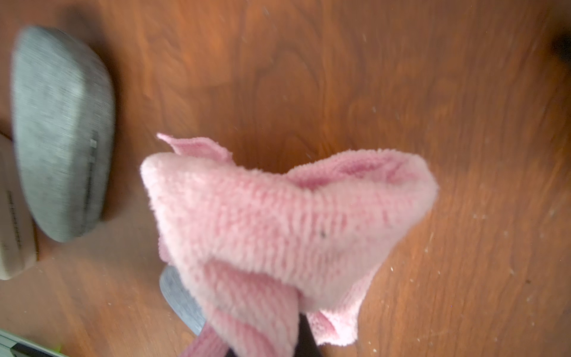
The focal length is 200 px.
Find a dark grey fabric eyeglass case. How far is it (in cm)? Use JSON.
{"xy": [62, 88], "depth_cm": 12.1}
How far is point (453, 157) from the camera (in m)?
0.105
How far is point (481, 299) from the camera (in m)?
0.124
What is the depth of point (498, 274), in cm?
11.7
